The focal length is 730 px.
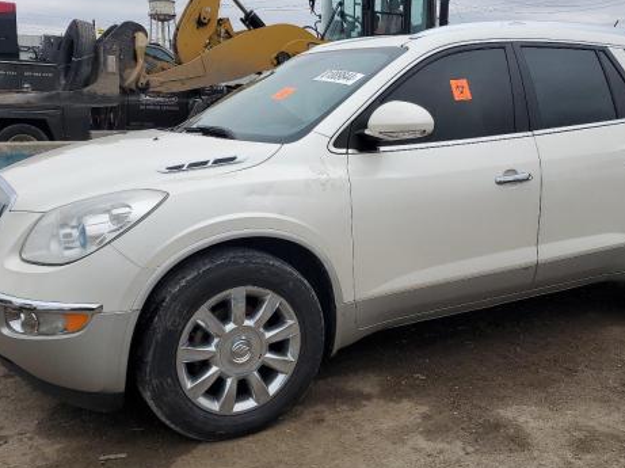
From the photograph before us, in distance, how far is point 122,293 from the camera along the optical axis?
280 centimetres

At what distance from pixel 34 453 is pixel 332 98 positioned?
6.70ft

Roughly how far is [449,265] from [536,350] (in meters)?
1.02

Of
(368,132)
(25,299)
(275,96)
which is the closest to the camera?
(25,299)

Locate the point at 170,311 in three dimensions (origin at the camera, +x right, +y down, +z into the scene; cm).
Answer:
(-55, 30, 287)

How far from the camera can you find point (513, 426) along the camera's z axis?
324 centimetres

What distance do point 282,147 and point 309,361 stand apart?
0.95 metres

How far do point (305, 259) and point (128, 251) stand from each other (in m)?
0.82

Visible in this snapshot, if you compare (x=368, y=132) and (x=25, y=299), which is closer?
(x=25, y=299)

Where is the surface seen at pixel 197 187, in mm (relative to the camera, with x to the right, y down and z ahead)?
(-463, -185, 2985)

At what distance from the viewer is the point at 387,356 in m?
4.09

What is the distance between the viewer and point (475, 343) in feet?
14.1

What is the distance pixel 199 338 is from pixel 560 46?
8.58 ft

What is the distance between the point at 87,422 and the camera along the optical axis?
3.33 m

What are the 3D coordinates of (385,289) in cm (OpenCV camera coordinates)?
(34, 26, 342)

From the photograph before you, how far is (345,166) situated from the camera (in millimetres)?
3297

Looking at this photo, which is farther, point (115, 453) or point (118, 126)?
point (118, 126)

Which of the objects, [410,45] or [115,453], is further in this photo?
[410,45]

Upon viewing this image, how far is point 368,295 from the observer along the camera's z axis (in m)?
3.38

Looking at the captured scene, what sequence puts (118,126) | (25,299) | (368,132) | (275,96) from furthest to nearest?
(118,126) → (275,96) → (368,132) → (25,299)

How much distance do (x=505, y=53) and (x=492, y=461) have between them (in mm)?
2138

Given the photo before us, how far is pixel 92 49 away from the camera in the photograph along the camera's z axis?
12.7m

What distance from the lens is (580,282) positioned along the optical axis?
4.16m
